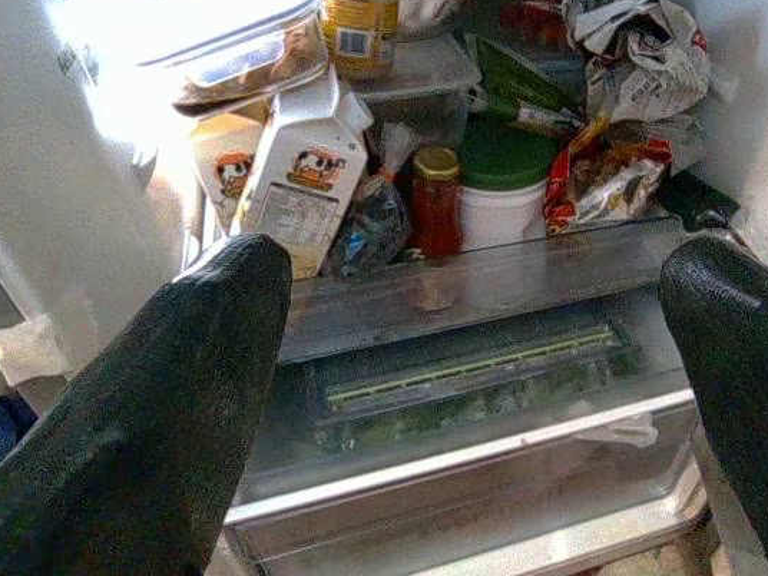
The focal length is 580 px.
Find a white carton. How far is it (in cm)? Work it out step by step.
Location: (311, 156)
Edge pixels: (257, 151), (355, 189)
Span in the image = √((355 - 257)² + (189 - 151)²) = 105 px
Physical span ≈ 7.5 cm
Distance = focal length × physical span / span in the image = 580 × 7.5 / 105 = 41.4 cm
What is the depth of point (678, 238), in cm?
54.9
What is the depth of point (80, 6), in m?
0.343
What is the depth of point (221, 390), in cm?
7.1
